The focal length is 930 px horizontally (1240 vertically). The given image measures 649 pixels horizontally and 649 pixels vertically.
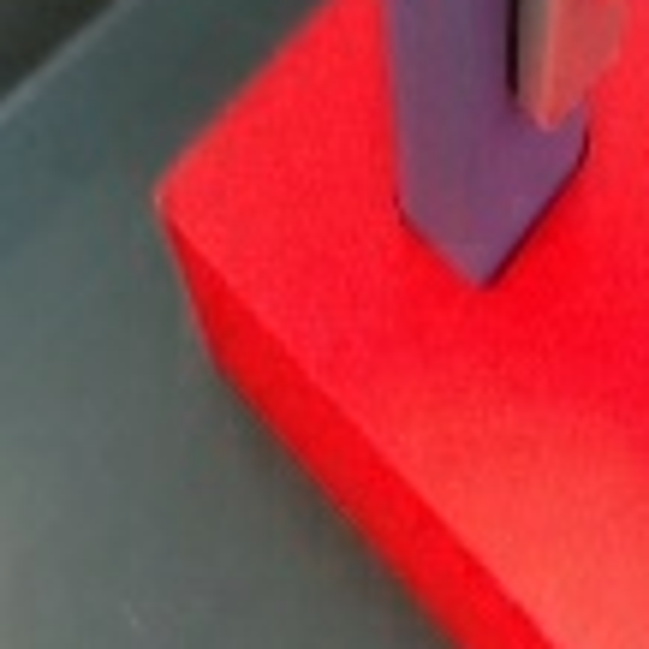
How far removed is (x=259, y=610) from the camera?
20.3 cm

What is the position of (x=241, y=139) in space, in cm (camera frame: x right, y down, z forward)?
(-1.6, -2.8, 18.7)

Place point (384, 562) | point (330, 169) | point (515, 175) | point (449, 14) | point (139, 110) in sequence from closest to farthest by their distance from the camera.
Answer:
1. point (449, 14)
2. point (515, 175)
3. point (330, 169)
4. point (384, 562)
5. point (139, 110)

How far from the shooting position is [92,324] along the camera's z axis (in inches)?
9.19

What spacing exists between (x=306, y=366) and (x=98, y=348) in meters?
0.081

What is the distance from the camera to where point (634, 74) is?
181mm

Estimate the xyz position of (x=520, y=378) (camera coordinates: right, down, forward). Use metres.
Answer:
(0.034, 0.007, 0.160)

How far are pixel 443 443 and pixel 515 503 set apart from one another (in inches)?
0.56

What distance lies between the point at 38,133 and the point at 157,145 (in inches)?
1.29

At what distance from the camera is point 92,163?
0.826 feet

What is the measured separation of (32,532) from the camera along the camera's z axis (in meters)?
0.216

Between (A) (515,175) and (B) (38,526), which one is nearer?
(A) (515,175)

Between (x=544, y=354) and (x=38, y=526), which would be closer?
(x=544, y=354)

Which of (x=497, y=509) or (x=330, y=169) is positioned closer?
(x=497, y=509)

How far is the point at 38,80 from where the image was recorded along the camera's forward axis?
26.5 centimetres

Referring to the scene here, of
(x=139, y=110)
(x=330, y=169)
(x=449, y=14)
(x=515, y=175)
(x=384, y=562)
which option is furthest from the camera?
(x=139, y=110)

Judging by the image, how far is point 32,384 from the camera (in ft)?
0.753

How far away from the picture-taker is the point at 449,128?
149 millimetres

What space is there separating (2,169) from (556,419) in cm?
16.3

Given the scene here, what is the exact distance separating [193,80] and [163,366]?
6.6 cm

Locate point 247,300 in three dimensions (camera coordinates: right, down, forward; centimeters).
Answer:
(-1.4, -0.4, 17.3)

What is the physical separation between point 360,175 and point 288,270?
20mm

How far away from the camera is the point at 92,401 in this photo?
0.226 meters
